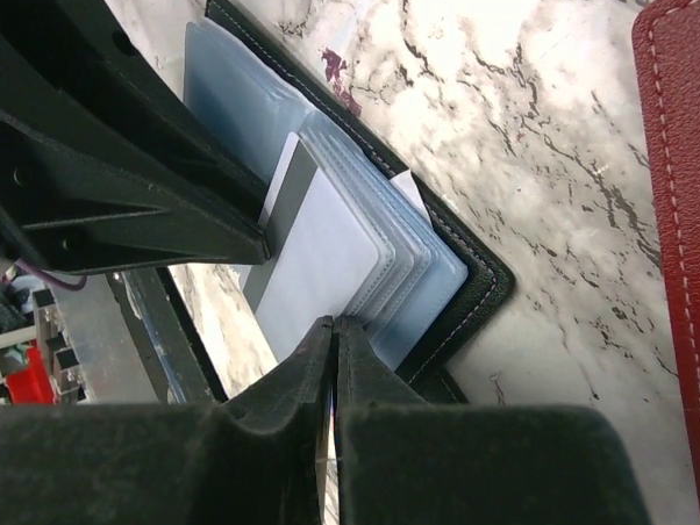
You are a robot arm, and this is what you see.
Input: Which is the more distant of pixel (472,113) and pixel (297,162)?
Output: Pixel (297,162)
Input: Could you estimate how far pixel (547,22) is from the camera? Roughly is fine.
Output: Roughly 9 cm
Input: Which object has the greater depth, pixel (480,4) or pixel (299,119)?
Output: Pixel (299,119)
